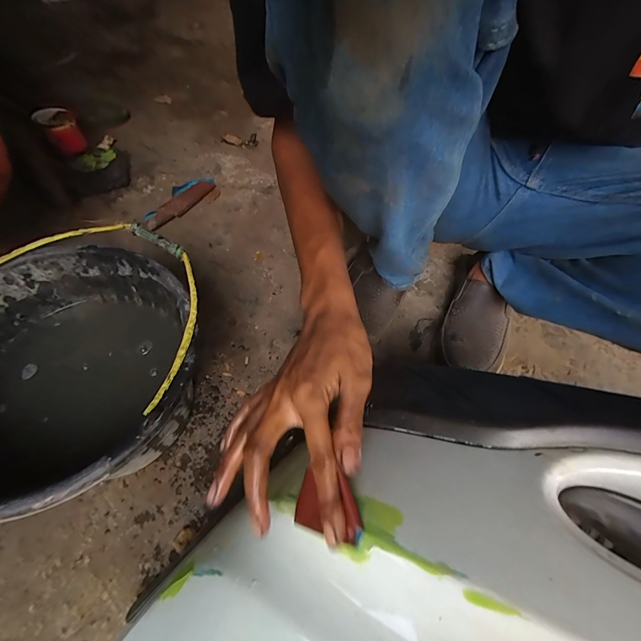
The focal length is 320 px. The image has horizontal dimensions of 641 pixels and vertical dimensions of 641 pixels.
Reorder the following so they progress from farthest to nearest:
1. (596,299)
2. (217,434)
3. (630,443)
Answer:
(217,434)
(596,299)
(630,443)

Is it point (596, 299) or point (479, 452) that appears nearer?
point (479, 452)

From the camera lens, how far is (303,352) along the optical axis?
10.53 inches

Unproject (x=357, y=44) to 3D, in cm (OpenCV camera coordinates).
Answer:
(1.7, -12.9, 14.8)

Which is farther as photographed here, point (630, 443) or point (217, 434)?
point (217, 434)

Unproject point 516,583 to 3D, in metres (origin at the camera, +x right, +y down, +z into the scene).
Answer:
(0.098, 0.132, 0.159)

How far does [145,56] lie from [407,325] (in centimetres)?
119.5

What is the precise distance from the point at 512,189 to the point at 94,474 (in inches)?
20.52

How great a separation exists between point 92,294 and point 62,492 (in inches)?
10.47

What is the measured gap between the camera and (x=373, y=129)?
17.9 cm

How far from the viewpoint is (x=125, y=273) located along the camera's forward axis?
406 millimetres

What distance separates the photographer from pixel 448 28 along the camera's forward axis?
0.486ft

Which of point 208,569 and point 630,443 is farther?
point 208,569

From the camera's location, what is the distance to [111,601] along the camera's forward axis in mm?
364

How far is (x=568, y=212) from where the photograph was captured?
13.95 inches

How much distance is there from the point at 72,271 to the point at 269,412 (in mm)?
338

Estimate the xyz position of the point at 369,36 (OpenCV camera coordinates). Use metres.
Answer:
(0.023, -0.130, 0.146)

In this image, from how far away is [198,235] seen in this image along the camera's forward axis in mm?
667

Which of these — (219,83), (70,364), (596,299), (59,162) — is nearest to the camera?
(596,299)

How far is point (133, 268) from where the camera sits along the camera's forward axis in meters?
0.394

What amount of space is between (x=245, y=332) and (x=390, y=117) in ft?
1.464

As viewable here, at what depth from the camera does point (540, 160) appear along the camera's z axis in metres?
0.355

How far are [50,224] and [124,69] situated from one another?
62.6cm
